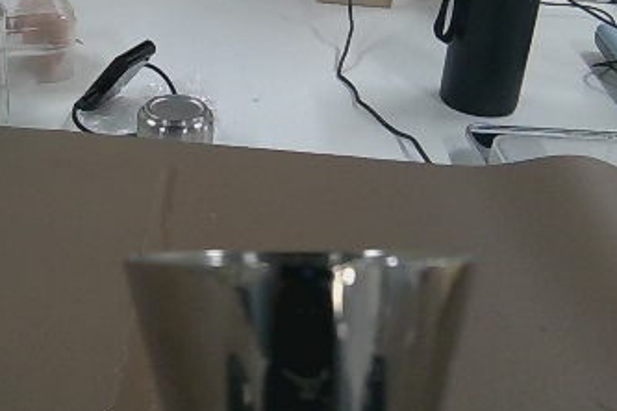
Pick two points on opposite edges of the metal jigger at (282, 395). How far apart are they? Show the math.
True span: about 4.8 cm
Endpoints: (160, 395), (440, 395)
Span in the image = 440 - 160 = 280 px
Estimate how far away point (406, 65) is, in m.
0.878
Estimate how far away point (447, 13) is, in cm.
80.0
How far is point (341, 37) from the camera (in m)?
0.940
